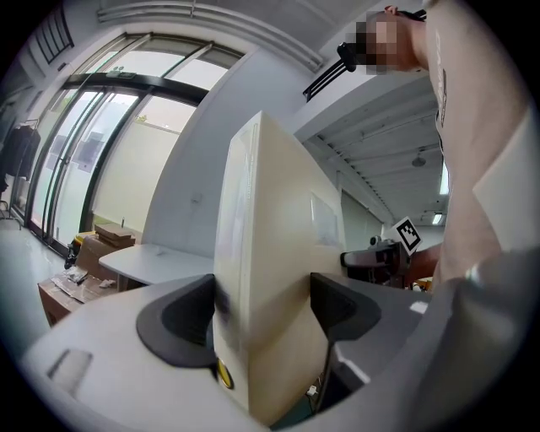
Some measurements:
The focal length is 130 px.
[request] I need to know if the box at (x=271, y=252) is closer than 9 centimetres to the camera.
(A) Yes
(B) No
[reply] A
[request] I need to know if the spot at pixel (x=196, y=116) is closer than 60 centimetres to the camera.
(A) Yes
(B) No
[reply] B
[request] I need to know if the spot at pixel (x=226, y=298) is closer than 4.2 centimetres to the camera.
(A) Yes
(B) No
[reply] B
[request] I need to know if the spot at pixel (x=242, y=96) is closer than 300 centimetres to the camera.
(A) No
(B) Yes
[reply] B
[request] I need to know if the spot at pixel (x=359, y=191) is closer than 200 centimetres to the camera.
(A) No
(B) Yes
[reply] A
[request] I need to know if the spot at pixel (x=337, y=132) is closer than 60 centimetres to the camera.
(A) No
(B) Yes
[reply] A
